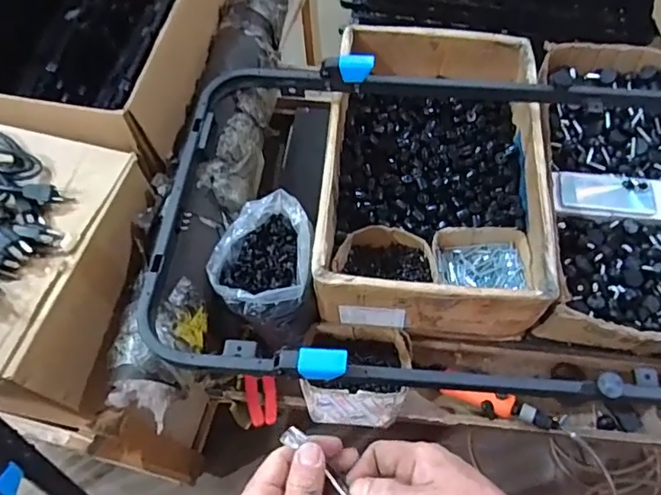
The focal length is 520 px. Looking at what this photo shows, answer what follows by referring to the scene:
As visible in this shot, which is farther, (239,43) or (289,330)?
(239,43)

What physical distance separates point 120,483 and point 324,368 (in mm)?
1083

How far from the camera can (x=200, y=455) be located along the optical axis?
4.396 feet

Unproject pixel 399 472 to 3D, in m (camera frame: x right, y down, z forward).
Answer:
(0.056, 0.182, 0.421)

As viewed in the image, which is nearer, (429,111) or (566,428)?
(566,428)

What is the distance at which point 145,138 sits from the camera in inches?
31.72

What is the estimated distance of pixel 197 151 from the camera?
0.798m

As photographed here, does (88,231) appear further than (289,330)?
No

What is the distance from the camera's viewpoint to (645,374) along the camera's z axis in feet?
1.983

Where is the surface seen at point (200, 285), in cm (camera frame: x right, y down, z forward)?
(-18.0, 5.3, 75.1)

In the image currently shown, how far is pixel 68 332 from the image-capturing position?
0.718 metres

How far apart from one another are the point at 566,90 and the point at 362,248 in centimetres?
41.5

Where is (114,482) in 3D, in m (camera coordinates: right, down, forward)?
(-0.551, 0.604, 1.391)

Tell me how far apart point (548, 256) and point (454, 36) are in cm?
46.8

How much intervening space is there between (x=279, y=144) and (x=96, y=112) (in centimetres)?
41.9

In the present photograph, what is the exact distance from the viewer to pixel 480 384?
0.632 metres

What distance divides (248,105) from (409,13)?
1573 mm

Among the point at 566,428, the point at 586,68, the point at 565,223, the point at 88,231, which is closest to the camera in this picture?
the point at 88,231

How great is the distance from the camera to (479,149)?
0.975 meters

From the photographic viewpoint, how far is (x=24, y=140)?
78.4cm

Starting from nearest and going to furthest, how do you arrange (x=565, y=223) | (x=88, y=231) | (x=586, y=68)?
(x=88, y=231) → (x=565, y=223) → (x=586, y=68)

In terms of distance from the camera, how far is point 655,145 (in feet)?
3.212

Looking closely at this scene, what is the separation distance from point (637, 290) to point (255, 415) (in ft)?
2.080
